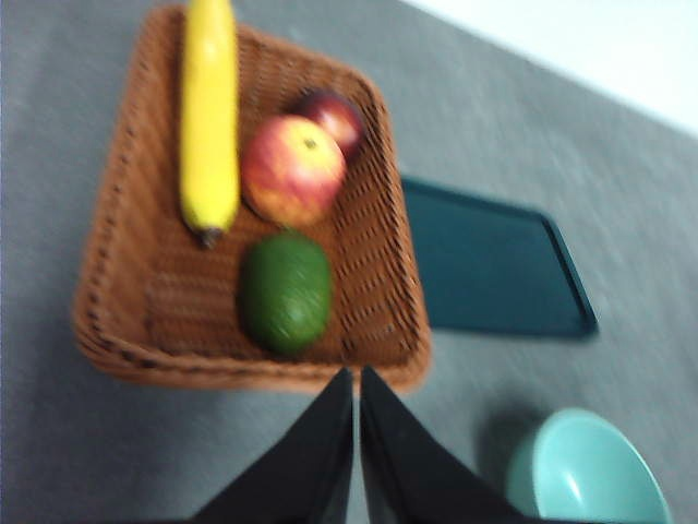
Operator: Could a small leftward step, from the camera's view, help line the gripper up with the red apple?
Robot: yes
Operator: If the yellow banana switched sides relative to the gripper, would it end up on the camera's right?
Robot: yes
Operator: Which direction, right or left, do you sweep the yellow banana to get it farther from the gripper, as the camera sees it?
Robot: left
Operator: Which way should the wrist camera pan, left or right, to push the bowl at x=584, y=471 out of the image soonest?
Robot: left
